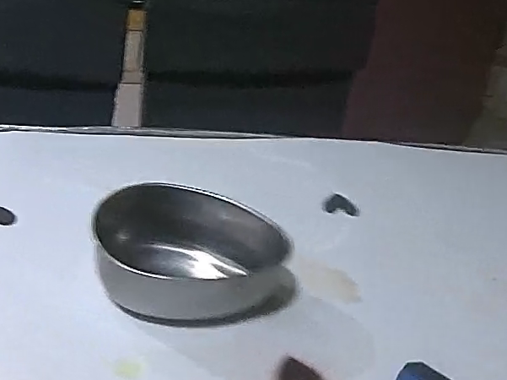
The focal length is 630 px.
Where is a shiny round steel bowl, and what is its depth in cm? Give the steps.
Location: (180, 254)
Edge pixels: (98, 249), (287, 258)
Apparent span = √((287 - 98)² + (258 - 249)²) = 189 px
True span ≈ 11.2 cm
Depth = focal length · true span / apparent span = 630 · 11.2 / 189 = 37.3 cm
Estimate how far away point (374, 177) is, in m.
0.515
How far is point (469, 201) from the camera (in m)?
0.509
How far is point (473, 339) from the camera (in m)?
0.388
